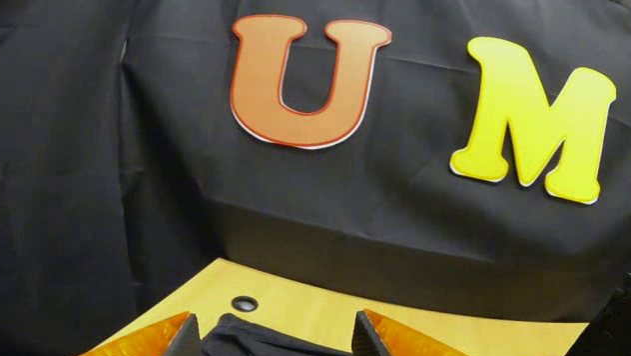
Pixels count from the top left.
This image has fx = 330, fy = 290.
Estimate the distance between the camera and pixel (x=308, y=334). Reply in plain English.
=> 55.5 centimetres.
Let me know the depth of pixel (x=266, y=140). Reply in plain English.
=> I'd say 65.8 centimetres.
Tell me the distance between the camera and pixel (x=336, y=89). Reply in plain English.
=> 61.5 centimetres or so.
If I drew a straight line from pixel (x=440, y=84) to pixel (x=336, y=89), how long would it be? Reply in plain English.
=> Roughly 20.7 centimetres in a straight line.
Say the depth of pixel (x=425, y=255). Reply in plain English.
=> Estimated at 61.9 centimetres.
